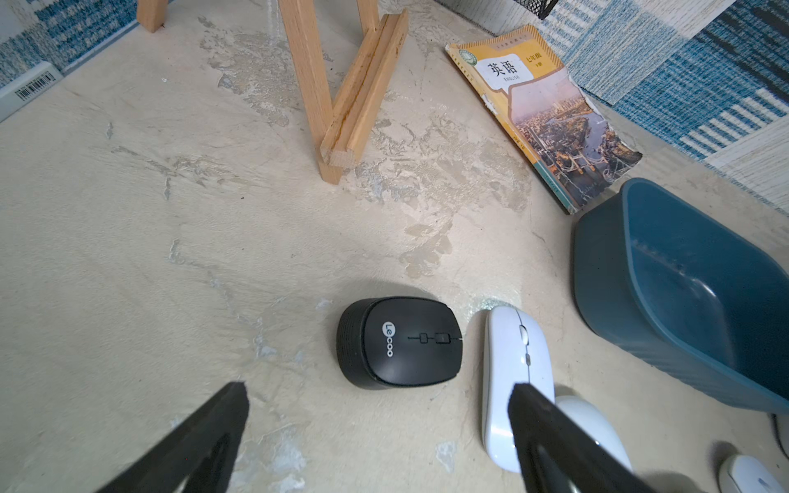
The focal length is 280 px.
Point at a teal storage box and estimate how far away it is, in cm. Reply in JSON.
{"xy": [680, 293], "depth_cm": 32.7}
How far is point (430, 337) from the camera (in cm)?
19.2
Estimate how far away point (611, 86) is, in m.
0.461
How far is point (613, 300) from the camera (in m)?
0.234
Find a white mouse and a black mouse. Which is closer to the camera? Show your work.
White mouse: at (516, 356), depth ≈ 21.0 cm
Black mouse: at (398, 334), depth ≈ 18.3 cm
Compare the depths: 18.3 < 21.0
Closer to the camera: black mouse
